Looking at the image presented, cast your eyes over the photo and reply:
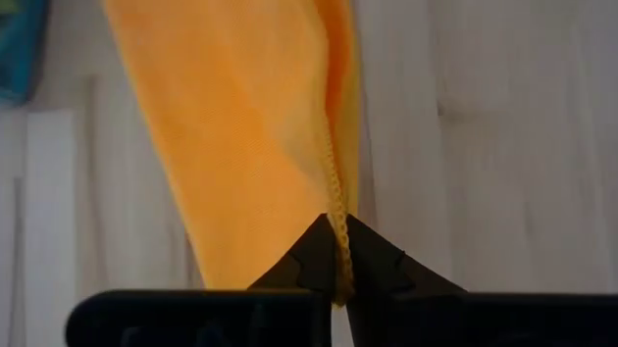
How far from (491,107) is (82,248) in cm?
31.2

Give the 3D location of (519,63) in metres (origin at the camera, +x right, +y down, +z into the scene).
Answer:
(0.143, -0.075, 0.213)

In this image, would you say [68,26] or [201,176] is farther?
[68,26]

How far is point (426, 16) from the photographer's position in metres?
0.224

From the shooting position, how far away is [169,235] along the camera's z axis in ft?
0.757

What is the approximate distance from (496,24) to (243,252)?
0.231 meters

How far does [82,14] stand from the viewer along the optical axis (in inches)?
10.20

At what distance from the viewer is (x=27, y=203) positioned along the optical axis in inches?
9.73

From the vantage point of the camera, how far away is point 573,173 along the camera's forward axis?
0.662 feet

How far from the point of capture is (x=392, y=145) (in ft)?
0.715

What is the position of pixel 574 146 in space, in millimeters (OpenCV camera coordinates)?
(173, -18, 203)

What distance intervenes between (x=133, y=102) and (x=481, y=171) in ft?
0.845

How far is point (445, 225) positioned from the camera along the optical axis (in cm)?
20.8

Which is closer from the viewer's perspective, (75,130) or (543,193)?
(543,193)

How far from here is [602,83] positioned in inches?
8.08

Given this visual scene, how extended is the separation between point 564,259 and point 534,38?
0.484 feet

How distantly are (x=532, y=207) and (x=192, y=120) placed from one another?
0.764 feet

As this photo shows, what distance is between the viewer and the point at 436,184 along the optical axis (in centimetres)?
21.2

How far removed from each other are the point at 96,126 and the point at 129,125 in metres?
0.028

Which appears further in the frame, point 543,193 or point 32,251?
point 32,251

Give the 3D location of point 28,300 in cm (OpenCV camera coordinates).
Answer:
(-21.2, 9.6, 23.9)
